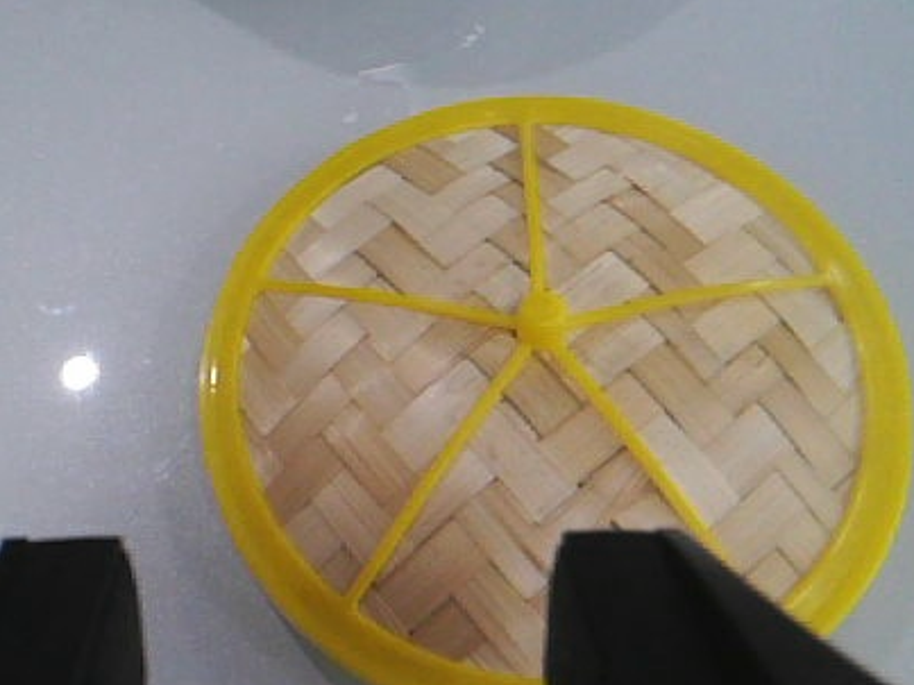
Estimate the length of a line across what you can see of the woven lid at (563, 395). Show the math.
True size ≈ 21.6 cm
Endpoints: (232, 524), (869, 277)
Size in the image = √((869 - 232)² + (524 - 277)²) = 683 px
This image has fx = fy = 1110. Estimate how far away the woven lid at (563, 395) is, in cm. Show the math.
Depth = focal length · true size / size in the image = 1110 · 21.6 / 683 = 35.1 cm
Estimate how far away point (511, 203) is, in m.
0.373
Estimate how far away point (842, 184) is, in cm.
40.2
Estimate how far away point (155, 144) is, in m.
0.443
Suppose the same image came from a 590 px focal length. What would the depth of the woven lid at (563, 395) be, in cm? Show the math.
Depth = focal length · true size / size in the image = 590 · 21.6 / 683 = 18.7 cm
